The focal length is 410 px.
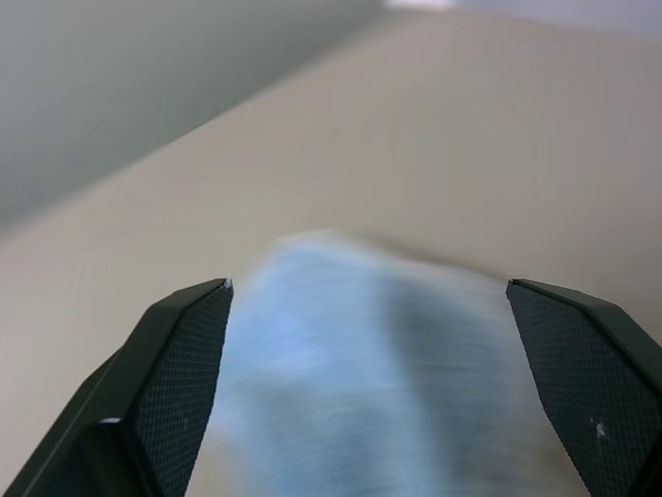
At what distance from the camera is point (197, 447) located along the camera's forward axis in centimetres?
7.7

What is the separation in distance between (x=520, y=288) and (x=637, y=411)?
40 millimetres

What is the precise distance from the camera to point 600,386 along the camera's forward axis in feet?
0.23

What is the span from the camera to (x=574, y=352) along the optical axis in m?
0.08

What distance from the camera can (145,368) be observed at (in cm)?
6.2

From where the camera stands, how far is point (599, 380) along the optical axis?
0.07 meters

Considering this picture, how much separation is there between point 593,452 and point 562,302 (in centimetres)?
2.7

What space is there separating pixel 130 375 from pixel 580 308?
79mm

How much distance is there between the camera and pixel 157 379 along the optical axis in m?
0.06

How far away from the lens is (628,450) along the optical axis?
62 mm

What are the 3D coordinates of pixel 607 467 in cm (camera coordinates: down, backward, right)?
(3.6, -6.7, 4.7)

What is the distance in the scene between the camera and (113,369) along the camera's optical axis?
6.2cm

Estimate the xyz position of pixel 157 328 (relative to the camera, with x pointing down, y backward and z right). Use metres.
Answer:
(0.014, -0.070, -0.029)

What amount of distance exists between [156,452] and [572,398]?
0.07 metres

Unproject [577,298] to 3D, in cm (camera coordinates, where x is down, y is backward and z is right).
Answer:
(1.0, -8.0, 5.0)

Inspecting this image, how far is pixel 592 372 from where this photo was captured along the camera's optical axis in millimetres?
71

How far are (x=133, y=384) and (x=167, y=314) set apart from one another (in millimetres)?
17

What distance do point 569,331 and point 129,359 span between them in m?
0.08
